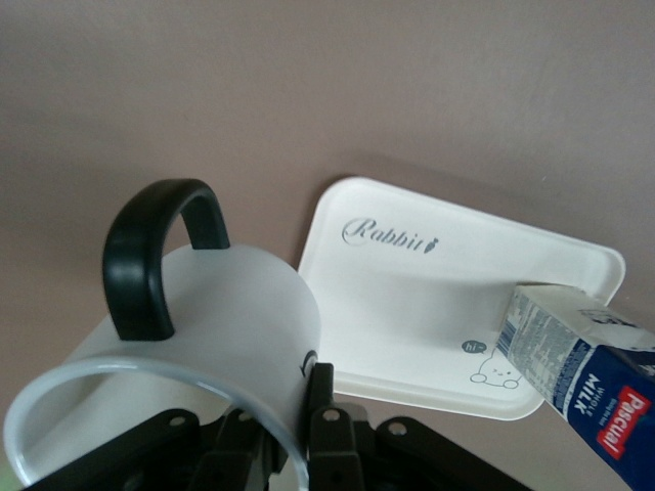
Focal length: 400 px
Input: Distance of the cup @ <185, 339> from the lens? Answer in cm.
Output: 11.1 cm
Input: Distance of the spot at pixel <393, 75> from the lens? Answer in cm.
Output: 30.1 cm
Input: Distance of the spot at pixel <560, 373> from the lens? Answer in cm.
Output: 30.5 cm
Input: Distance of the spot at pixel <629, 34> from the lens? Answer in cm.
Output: 30.1 cm
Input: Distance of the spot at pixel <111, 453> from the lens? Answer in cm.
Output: 9.9 cm
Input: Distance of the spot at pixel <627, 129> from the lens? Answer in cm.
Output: 33.1 cm
